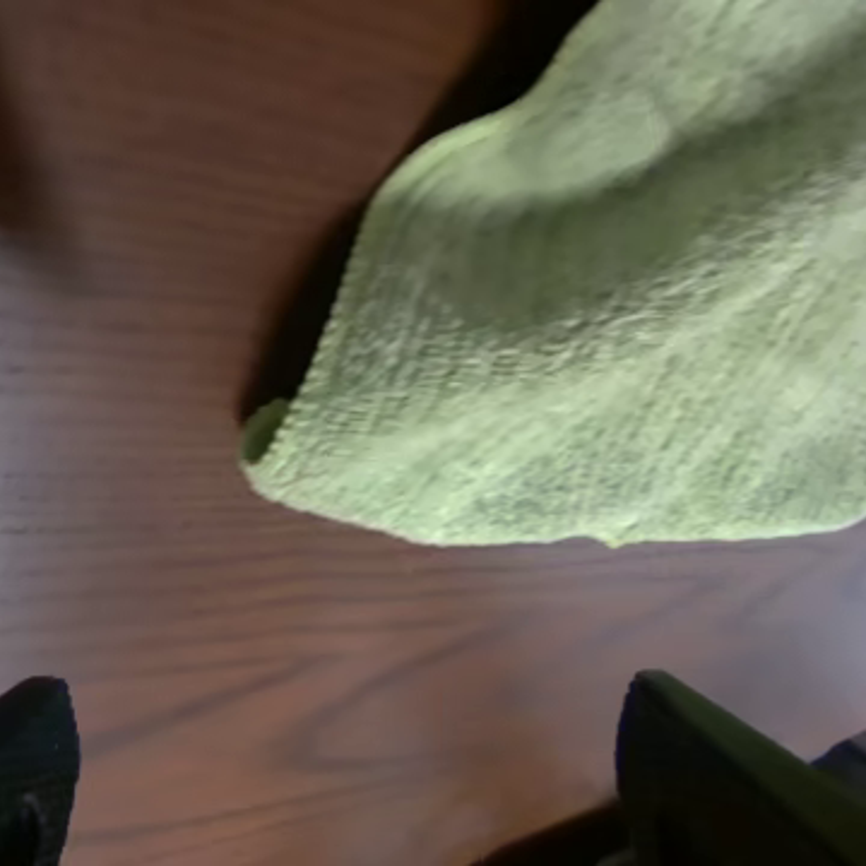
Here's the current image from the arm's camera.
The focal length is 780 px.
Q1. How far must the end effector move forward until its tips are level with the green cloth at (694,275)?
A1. Around 8.3 cm.

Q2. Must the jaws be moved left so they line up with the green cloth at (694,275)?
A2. No.

